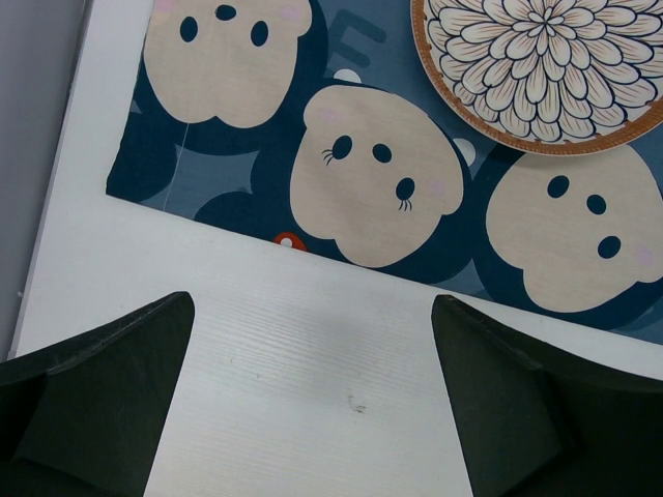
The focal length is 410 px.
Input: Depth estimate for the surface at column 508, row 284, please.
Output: 306 mm
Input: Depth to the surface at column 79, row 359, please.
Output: 84 mm
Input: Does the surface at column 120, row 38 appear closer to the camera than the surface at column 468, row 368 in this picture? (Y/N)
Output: N
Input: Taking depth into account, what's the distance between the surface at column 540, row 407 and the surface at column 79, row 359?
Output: 92 mm
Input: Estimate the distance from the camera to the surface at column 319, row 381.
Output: 319 mm
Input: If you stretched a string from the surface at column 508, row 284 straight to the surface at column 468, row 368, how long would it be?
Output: 217 mm
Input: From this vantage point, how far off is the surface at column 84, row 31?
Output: 319 mm
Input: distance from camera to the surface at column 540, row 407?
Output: 74 mm
